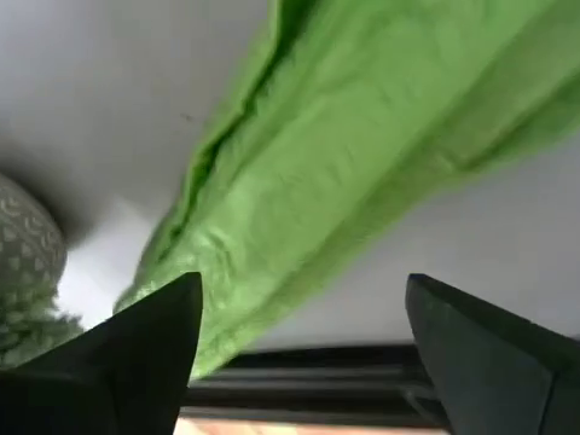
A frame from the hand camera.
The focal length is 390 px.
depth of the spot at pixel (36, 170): 17 cm
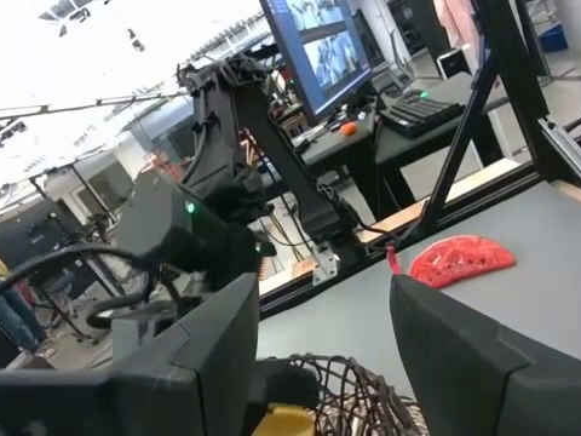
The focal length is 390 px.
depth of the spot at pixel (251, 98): 56 cm
